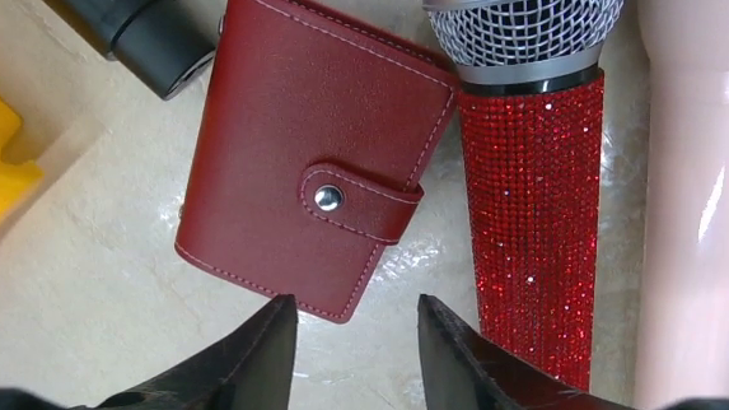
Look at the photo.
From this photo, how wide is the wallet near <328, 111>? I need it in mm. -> About 79 millimetres
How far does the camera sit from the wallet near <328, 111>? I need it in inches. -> About 6.2 inches
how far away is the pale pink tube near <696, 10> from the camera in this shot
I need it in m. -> About 0.112 metres
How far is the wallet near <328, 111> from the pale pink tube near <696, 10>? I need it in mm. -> About 98 millimetres
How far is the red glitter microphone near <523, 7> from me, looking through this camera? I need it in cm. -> About 10.9 centimetres
